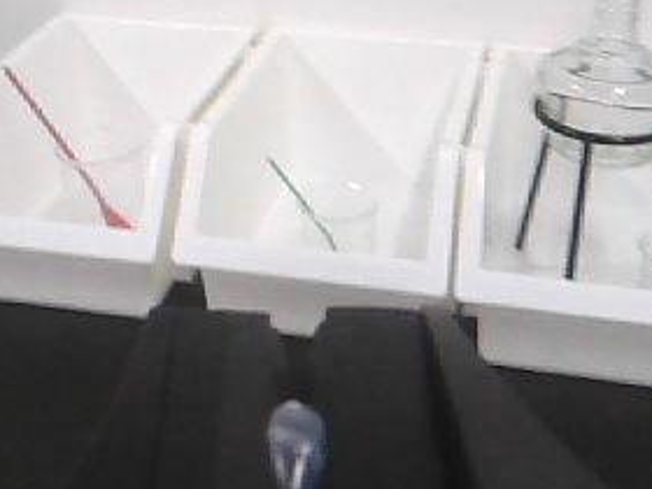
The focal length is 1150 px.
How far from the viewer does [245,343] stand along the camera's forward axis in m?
0.112

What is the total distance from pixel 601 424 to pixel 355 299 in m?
0.141

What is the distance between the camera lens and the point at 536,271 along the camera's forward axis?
2.247 feet

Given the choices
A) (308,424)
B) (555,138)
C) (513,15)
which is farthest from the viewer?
(513,15)

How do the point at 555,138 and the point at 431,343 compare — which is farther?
the point at 555,138

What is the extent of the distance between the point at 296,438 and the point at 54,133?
2.108 ft

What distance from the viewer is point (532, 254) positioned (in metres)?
0.691

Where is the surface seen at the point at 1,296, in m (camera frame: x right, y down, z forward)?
(-0.196, 0.031, 0.699)

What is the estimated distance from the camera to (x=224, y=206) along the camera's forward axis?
2.212 feet

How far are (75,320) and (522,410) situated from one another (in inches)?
23.76

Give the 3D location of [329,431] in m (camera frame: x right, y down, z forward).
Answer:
(0.000, 0.016, 0.100)

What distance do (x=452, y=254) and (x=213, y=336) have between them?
511 mm

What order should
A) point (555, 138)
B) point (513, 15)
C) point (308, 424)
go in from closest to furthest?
point (308, 424), point (555, 138), point (513, 15)

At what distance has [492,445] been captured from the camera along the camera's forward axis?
94 millimetres

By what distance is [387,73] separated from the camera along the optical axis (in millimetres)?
787

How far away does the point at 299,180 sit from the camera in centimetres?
81.3

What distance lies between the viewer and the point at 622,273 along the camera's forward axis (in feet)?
2.143

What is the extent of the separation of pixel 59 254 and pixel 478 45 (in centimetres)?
31.4

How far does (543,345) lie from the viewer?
0.632 meters

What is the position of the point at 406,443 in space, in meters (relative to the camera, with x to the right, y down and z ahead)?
(0.007, 0.017, 0.101)

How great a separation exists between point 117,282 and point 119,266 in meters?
0.015

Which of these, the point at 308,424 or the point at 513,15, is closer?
the point at 308,424
